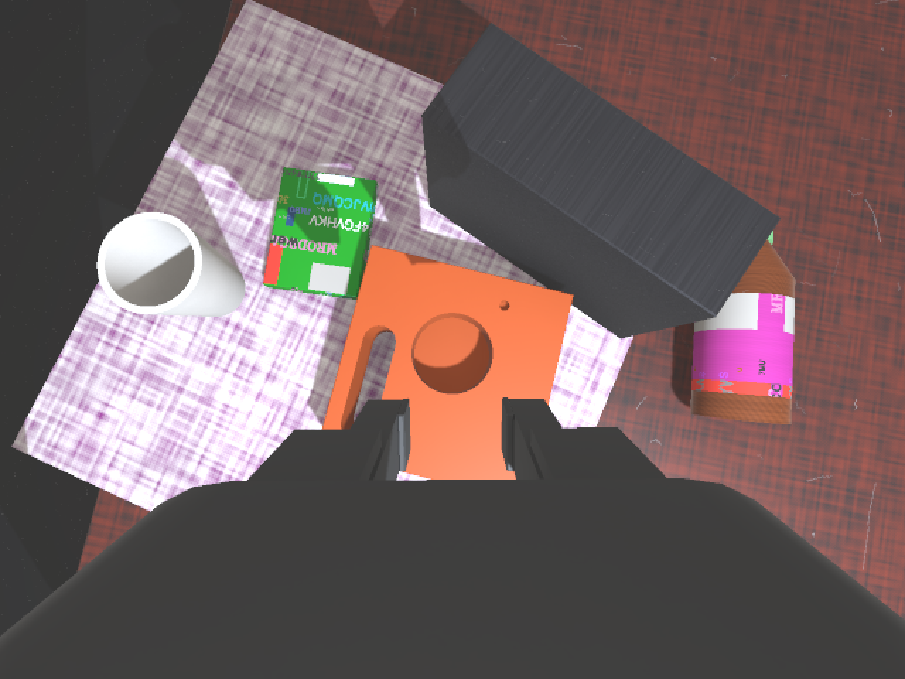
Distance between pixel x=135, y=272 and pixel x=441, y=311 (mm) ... 176
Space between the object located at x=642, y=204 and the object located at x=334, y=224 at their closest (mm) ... 37
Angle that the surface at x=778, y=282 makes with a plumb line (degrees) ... 80
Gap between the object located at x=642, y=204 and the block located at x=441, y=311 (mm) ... 5
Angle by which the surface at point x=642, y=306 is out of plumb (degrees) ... 0
